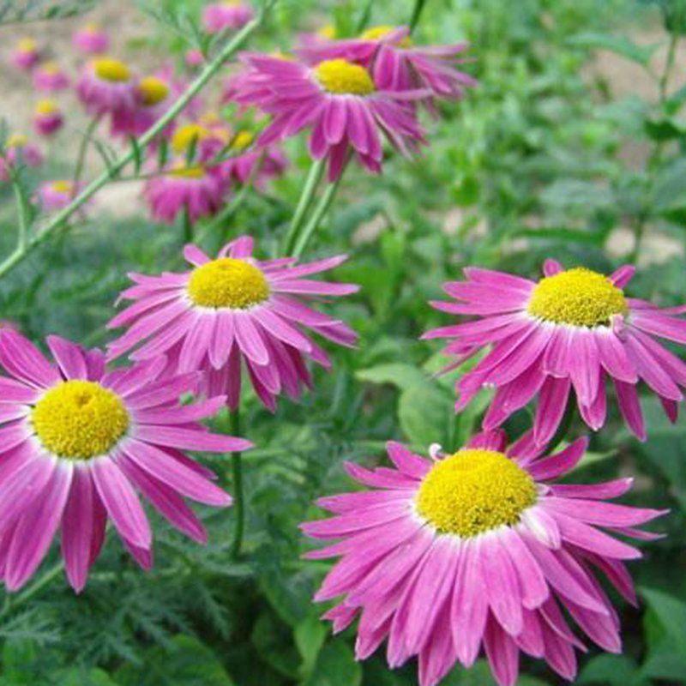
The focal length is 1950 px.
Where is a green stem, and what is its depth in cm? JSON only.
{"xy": [237, 488], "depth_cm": 44.0}
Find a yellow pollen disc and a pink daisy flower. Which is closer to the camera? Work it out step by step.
Yellow pollen disc: pixel (474, 493), depth ≈ 38.1 cm
Pink daisy flower: pixel (233, 320), depth ≈ 42.8 cm
Compare the depths: 38.1 < 42.8
Answer: yellow pollen disc
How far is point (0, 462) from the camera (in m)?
0.38
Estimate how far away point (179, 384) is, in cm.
40.3
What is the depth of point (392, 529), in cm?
38.3
